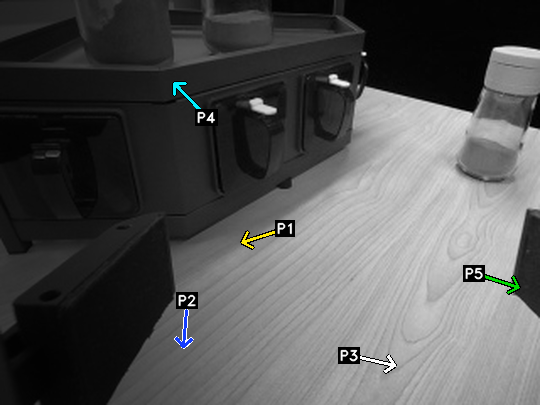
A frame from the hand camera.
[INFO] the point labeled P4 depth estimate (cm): 25.9
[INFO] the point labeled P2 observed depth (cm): 21.9
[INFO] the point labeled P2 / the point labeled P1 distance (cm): 10.6
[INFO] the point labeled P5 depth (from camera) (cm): 9.1
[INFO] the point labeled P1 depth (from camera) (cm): 30.8
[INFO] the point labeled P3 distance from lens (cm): 20.8
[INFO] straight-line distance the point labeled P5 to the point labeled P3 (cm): 13.8
